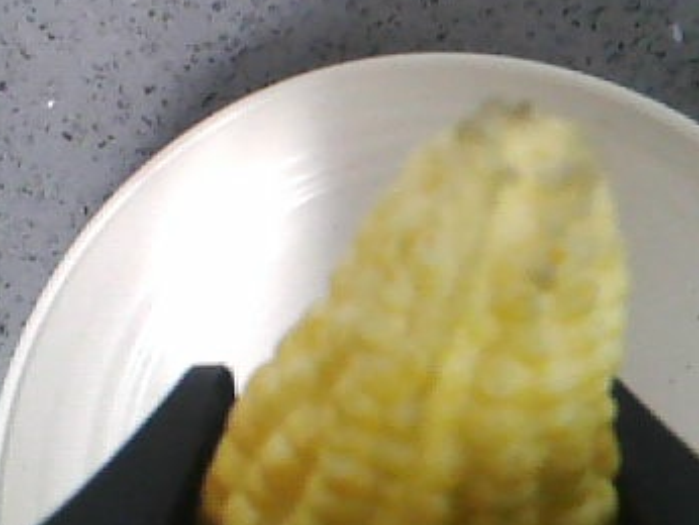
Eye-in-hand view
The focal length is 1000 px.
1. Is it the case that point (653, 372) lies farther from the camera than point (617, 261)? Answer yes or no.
Yes
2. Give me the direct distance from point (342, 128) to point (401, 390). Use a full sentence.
A string stretched from point (342, 128) to point (401, 390) would measure 14 cm.
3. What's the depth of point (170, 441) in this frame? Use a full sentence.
Point (170, 441) appears at a camera distance of 10 cm.
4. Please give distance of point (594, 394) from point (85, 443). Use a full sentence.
Measured point to point, point (594, 394) and point (85, 443) are 17 cm apart.
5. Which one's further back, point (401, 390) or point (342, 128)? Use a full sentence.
Depth comparison of point (401, 390) and point (342, 128): the farther is point (342, 128).
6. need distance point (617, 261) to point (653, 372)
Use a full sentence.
Point (653, 372) lies at a distance from point (617, 261) of about 13 cm.
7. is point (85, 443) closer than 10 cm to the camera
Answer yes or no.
No
